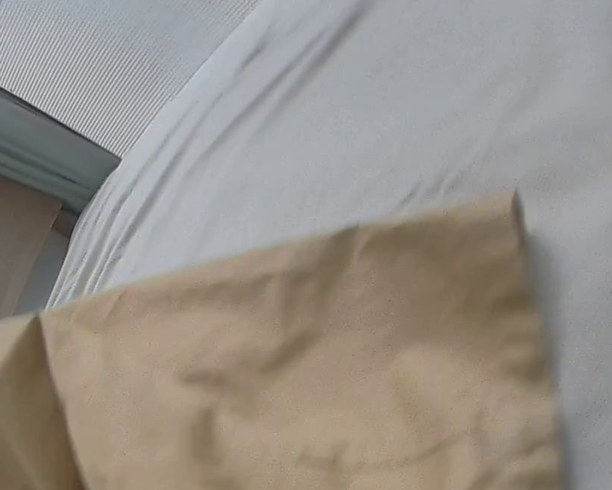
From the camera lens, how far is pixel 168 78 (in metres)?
1.200

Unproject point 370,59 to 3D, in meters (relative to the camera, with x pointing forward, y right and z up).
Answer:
(0.339, 0.056, 0.163)

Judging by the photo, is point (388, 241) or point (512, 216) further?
point (388, 241)

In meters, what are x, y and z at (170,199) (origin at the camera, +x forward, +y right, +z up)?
(0.545, -0.190, 0.070)

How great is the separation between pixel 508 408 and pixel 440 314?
4.7 cm

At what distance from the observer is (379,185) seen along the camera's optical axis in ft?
0.788

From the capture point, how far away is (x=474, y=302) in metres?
0.147

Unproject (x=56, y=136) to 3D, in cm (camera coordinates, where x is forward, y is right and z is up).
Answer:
(115.3, -79.6, 39.6)

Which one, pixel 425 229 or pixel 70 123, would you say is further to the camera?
pixel 70 123

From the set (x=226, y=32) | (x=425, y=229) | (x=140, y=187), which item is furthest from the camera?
(x=226, y=32)

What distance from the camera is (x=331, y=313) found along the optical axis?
0.603 ft

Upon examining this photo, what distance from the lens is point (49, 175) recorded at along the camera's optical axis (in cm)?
120.5

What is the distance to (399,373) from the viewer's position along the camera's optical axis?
0.506ft

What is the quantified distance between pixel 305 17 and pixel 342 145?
36.8 cm

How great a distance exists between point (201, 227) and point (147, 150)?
1.983 feet

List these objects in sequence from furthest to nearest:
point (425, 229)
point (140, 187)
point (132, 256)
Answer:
point (140, 187) > point (132, 256) > point (425, 229)

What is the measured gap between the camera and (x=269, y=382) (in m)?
0.181

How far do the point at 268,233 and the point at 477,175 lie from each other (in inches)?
6.28

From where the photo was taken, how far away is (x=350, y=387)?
0.536 ft

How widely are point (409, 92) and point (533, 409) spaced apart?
22.2 cm

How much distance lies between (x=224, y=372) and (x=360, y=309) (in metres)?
0.075

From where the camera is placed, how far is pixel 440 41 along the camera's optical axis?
10.99 inches

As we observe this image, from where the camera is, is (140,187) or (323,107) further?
(140,187)
